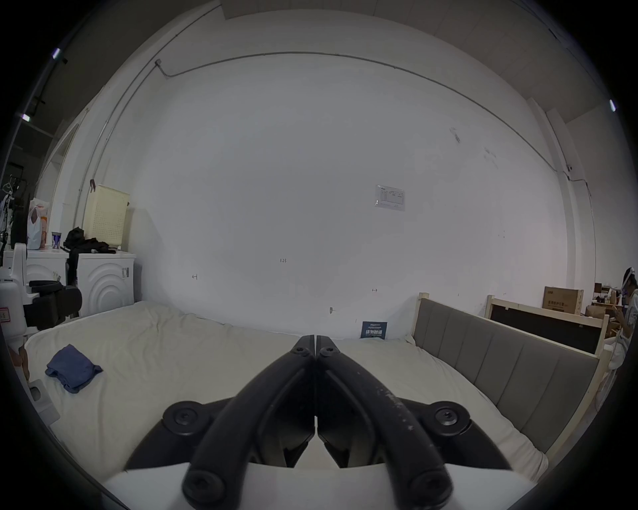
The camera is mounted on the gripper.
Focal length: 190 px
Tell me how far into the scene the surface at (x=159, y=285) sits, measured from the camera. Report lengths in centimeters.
approx. 114.5 centimeters
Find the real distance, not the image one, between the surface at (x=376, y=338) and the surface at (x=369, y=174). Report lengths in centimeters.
approx. 114.0 centimeters
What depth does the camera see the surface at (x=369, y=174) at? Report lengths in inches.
approx. 48.0 inches
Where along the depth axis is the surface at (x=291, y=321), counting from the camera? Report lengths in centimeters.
approx. 117.2 centimeters
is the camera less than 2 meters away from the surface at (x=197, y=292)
yes
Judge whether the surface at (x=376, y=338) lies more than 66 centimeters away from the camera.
yes
